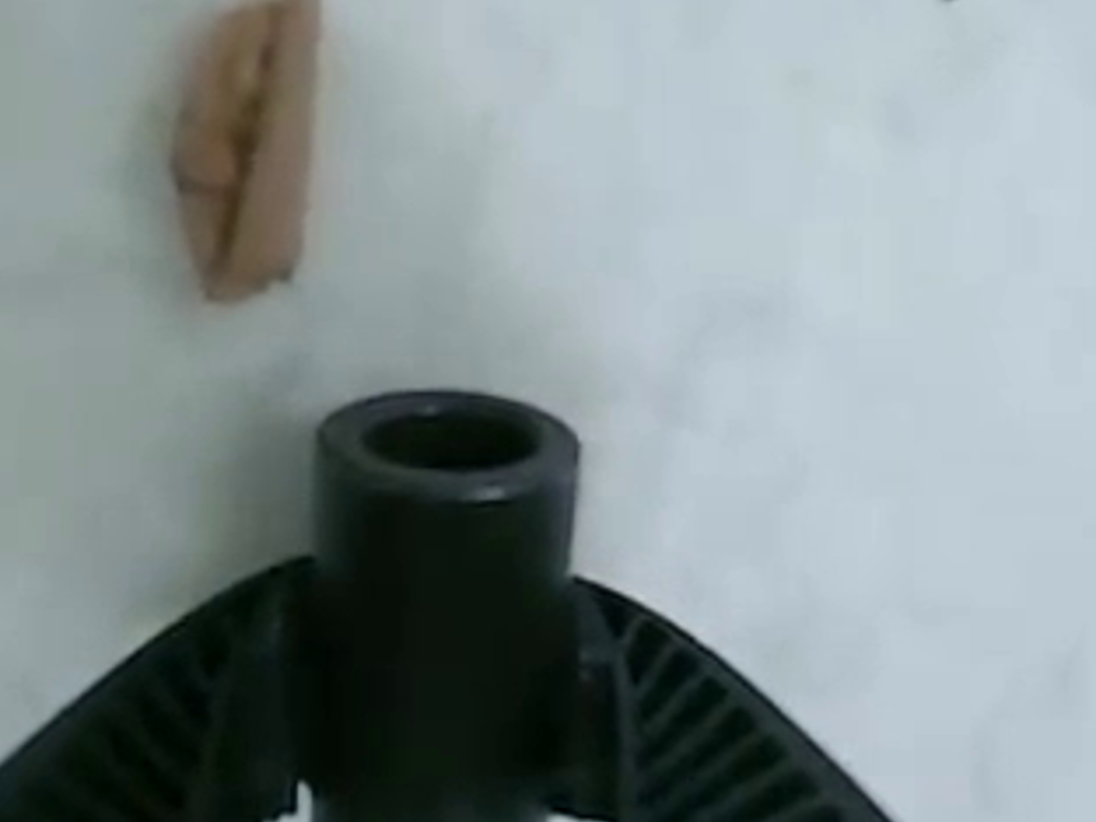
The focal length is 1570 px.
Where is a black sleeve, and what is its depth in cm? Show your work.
Position in the image: (442, 498)
Endpoints: (312, 651), (571, 657)
Size in the image = sqrt((571 - 312)^2 + (657 - 651)^2) = 259 px
Real size: about 1.9 cm
Depth = focal length * real size / size in the image = 1570 * 1.9 / 259 = 11.5 cm
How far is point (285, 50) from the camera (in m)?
0.102
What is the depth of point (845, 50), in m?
0.111
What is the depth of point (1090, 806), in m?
0.134
